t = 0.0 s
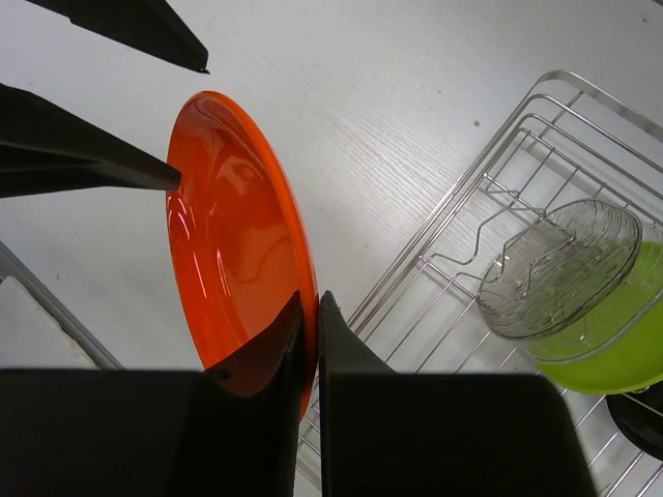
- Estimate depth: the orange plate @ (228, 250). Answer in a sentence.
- The orange plate @ (228, 250) sits 21.1 centimetres from the camera.
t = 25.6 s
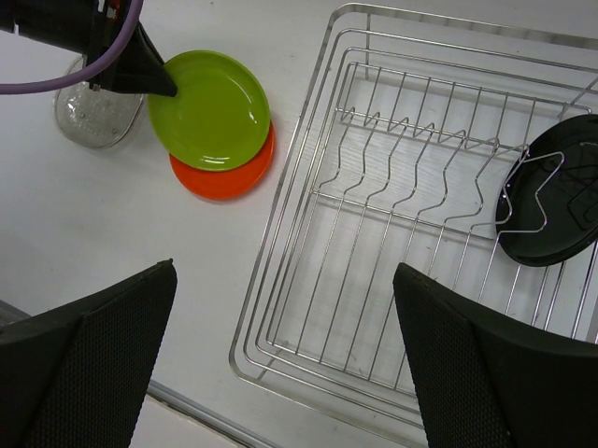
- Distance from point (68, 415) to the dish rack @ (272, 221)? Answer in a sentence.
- Measured point to point, the dish rack @ (272, 221) and point (68, 415) are 40.8 centimetres apart.
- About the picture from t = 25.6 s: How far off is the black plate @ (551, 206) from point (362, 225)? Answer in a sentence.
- Going straight from point (362, 225) to the black plate @ (551, 206) covers 19.9 centimetres.
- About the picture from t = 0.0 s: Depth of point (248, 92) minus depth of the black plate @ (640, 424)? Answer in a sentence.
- Along the optical axis, point (248, 92) is offset behind the black plate @ (640, 424) by 14.9 centimetres.
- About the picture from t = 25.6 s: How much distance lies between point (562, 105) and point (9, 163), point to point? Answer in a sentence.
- The real-world distance between point (562, 105) and point (9, 163) is approximately 78.8 centimetres.
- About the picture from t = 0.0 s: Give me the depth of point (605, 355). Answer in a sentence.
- The distance between the lens and point (605, 355) is 31.6 centimetres.
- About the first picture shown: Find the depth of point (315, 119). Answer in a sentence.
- The distance between the lens and point (315, 119) is 46.9 centimetres.
